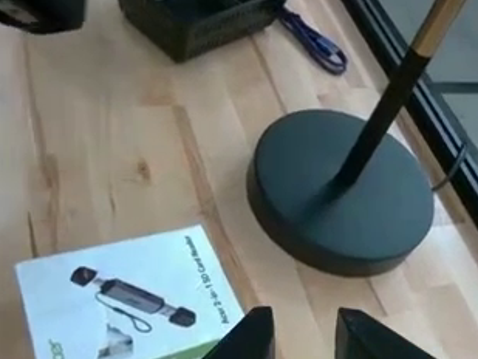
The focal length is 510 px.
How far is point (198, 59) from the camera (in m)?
0.467
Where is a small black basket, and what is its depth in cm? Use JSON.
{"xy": [178, 20], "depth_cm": 42.0}
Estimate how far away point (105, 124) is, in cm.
39.6
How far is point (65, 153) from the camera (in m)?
0.371
